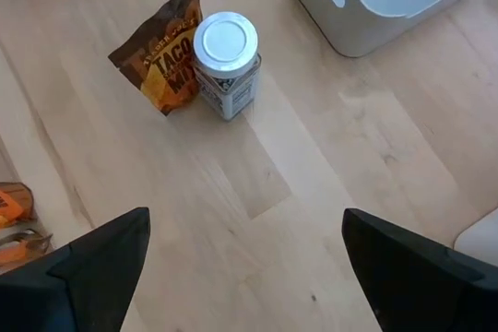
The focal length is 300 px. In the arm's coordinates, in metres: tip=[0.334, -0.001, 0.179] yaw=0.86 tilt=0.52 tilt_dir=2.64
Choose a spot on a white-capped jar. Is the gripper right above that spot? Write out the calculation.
White-capped jar: at (228, 63)
Going straight down, the gripper lands at: (251, 215)
Gap right in the picture ≈ -0.013 m
Gap up in the picture ≈ 0.102 m
Picture right, in the arm's axes = (cos(yaw), sin(yaw)) = (cos(0.86), sin(0.86)) = (0.652, 0.758)
Picture up, in the arm's axes = (-sin(yaw), cos(yaw)) = (-0.758, 0.652)
Move = gap right × picture right + gap up × picture up = -0.013 × (0.652, 0.758) + 0.102 × (-0.758, 0.652) = (-0.086, 0.057) m
New position = tip + move = (0.334, -0.001) + (-0.086, 0.057) = (0.248, 0.056) m
Distance to move = √((-0.086)² + 0.057²) = 0.103 m
Lined up (within 0.02 m)? 0.103 ≥ 0.02, so no
